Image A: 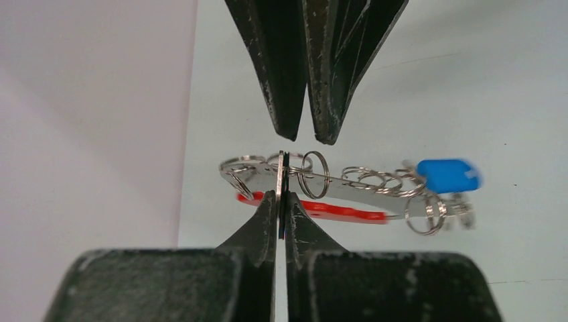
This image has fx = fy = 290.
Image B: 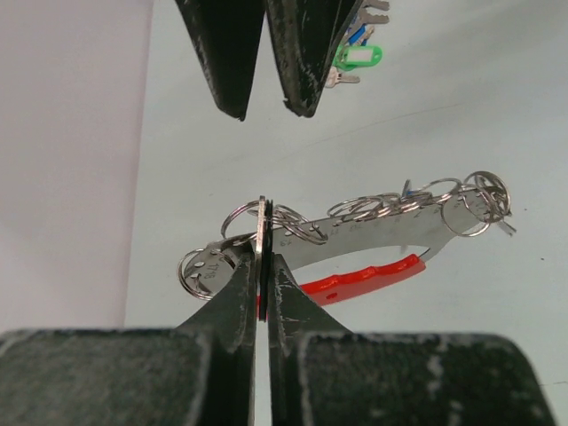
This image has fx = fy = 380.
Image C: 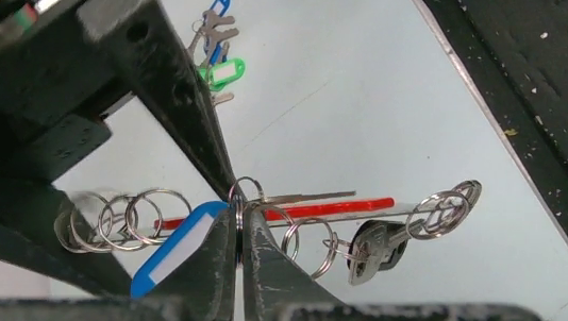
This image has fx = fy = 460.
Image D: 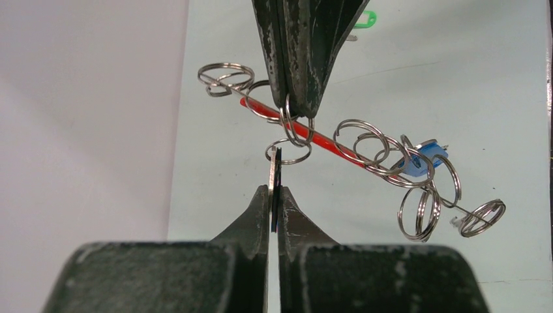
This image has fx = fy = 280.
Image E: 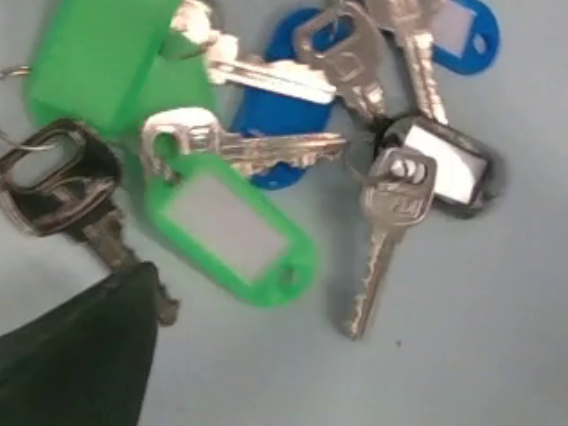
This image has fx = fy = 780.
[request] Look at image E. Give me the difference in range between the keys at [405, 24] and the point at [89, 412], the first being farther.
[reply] 83 millimetres
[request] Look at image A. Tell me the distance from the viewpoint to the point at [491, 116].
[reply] 308 millimetres
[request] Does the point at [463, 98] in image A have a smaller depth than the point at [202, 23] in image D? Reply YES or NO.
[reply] YES
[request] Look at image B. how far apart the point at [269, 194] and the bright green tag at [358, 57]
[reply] 202 millimetres
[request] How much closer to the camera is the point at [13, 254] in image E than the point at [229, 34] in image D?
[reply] 450 millimetres
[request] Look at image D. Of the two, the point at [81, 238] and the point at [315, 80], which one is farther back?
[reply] the point at [81, 238]
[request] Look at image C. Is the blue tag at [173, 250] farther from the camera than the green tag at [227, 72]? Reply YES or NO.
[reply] NO
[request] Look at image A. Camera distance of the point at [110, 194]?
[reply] 603 millimetres
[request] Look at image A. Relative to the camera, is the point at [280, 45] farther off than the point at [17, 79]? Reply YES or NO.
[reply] NO
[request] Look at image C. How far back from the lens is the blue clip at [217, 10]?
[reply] 531 millimetres
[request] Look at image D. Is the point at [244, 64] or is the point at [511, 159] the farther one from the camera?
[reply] the point at [244, 64]
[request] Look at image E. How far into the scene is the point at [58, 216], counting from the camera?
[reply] 169 millimetres
